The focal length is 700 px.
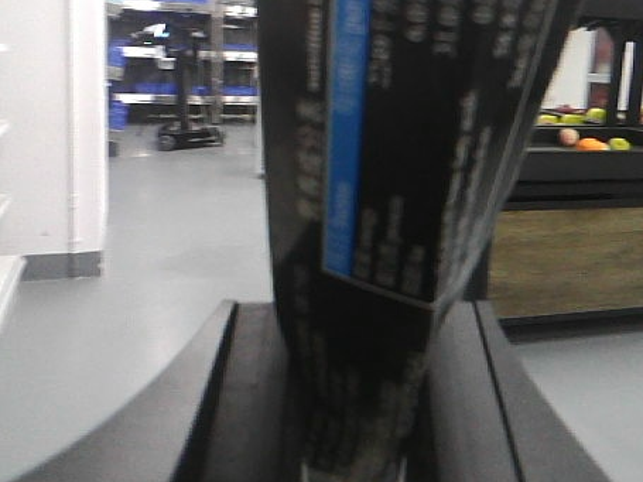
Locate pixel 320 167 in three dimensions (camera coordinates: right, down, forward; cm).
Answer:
(0.0, -0.8, 7.1)

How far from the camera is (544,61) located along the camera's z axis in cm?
6.2

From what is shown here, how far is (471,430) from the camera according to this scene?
8.5cm

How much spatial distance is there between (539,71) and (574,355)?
8.610ft

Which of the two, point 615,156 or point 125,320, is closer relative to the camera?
point 615,156

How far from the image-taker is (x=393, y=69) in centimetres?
6.1

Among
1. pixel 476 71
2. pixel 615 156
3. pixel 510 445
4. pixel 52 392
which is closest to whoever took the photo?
pixel 476 71

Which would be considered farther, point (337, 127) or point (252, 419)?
point (252, 419)

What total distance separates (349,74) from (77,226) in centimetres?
318.1

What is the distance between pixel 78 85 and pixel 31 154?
33.9cm

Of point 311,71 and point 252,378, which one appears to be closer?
point 311,71

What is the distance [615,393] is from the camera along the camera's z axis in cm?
223.6

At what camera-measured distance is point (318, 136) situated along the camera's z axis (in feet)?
0.225

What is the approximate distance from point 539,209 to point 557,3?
2.454m

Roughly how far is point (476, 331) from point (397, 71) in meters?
0.053

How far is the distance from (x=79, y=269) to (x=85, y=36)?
99.9 centimetres

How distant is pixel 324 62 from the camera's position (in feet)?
0.207

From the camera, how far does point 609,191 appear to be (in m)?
2.461

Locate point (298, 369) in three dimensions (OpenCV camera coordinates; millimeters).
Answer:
(-3, 17, 94)

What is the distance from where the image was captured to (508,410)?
0.087 m

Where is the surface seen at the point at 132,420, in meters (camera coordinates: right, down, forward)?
(-0.021, 0.020, 0.081)

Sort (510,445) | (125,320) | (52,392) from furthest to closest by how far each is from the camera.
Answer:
(125,320)
(52,392)
(510,445)

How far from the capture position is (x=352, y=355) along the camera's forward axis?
0.086 metres
